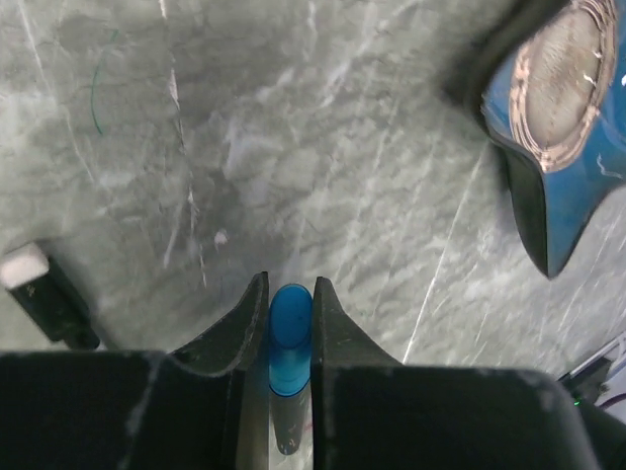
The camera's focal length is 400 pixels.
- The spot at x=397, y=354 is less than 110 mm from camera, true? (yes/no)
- No
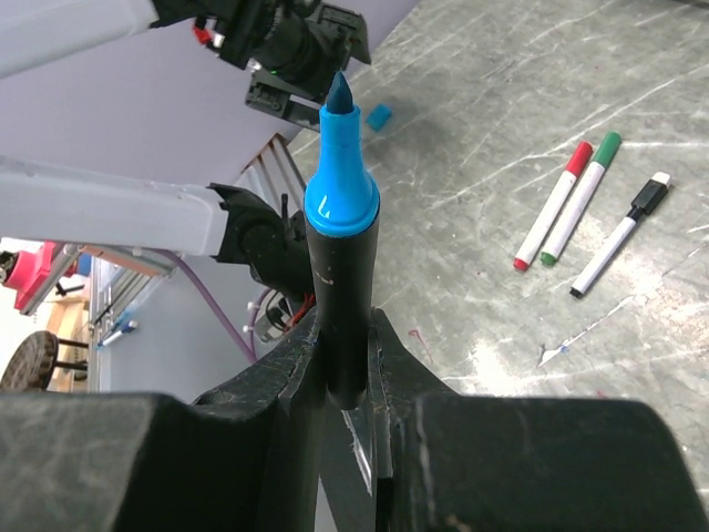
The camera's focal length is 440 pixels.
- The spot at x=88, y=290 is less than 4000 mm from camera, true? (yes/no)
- Yes
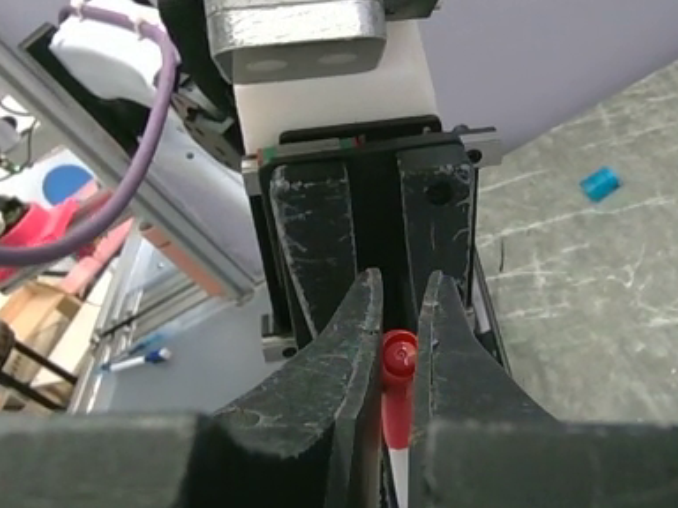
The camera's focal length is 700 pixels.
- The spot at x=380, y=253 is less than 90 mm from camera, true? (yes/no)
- No
